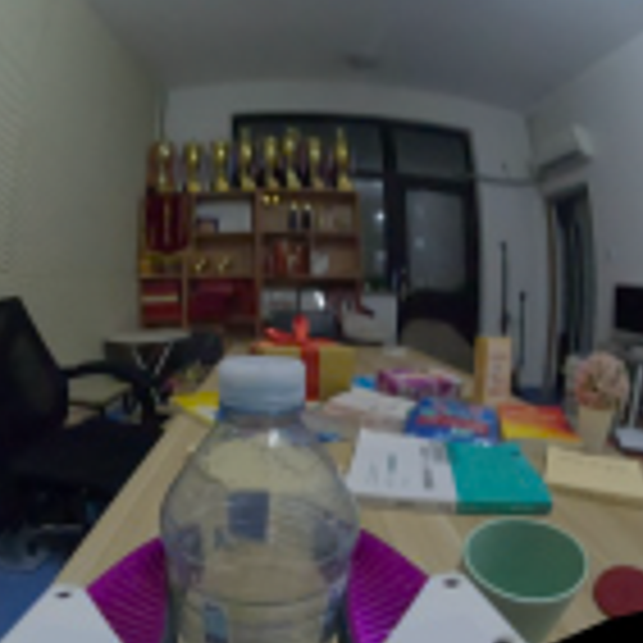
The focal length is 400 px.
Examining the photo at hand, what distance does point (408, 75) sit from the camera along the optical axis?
3294 millimetres

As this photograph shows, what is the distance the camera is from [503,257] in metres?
3.838

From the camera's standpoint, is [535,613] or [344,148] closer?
[535,613]

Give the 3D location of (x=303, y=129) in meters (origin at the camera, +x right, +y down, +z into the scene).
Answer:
(-0.111, -1.860, 3.540)

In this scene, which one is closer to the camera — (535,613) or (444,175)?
(535,613)

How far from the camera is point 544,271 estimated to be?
12.851 ft

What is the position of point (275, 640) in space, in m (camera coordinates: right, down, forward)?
(-0.009, 0.084, 0.080)

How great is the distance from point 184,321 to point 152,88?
2.296 metres

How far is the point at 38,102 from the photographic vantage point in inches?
57.56

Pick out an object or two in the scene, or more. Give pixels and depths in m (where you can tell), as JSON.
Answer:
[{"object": "wooden table", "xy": [640, 540]}, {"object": "black office chair", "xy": [29, 389], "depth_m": 1.177}, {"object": "clear plastic water bottle", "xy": [257, 549]}, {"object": "green cup", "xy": [526, 567], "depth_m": 0.193}]

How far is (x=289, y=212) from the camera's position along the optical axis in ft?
11.154

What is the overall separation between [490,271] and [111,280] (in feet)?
11.476

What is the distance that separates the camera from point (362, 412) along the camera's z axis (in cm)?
71.9

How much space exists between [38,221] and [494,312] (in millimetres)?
3974

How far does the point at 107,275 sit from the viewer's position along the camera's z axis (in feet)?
8.448

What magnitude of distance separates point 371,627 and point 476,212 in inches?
166.26

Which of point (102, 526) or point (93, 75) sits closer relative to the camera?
point (102, 526)

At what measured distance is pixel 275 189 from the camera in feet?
10.824
